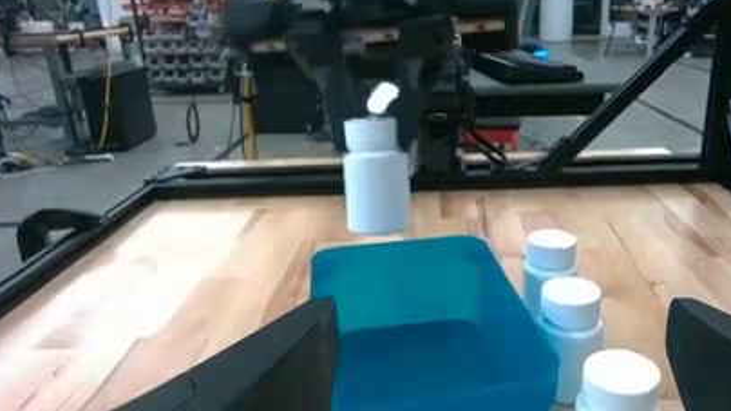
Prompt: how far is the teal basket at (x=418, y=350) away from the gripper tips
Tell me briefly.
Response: The teal basket at (x=418, y=350) sits 34.0cm from the gripper's fingertips.

